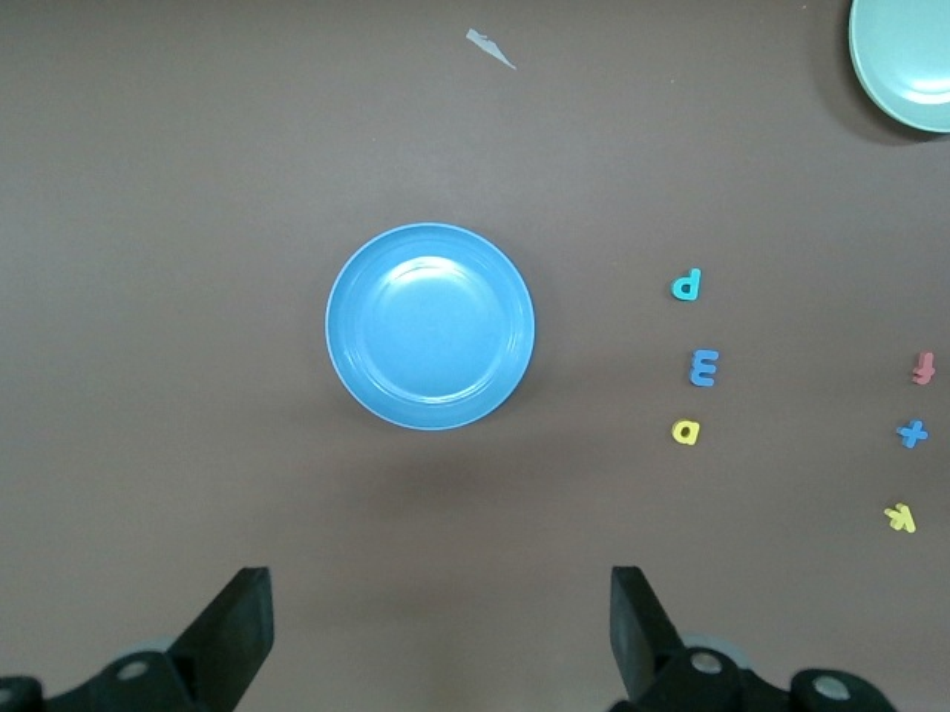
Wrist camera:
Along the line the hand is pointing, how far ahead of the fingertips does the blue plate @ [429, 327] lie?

Close to 16.0 in.

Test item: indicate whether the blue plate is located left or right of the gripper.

Easy: left.

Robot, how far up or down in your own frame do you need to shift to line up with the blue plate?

2.4 in up in the tool frame.

